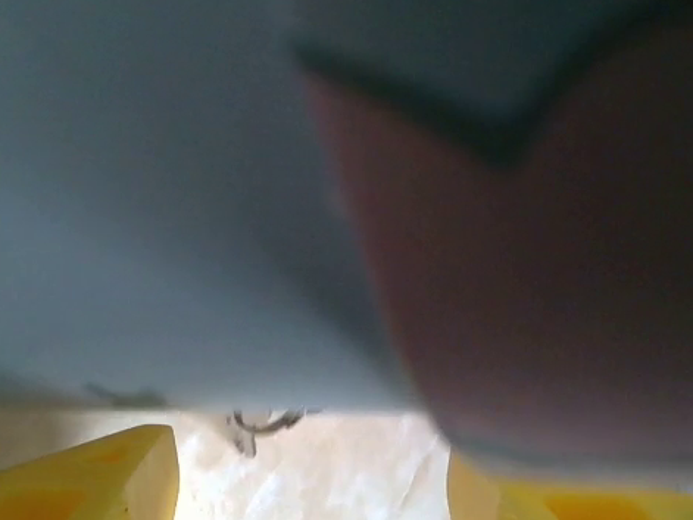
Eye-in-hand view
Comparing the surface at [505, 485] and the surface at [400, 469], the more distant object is the surface at [400, 469].
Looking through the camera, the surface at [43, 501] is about 71 millimeters away.
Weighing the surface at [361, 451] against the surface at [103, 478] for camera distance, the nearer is the surface at [103, 478].
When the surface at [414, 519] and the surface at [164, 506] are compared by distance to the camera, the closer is the surface at [164, 506].
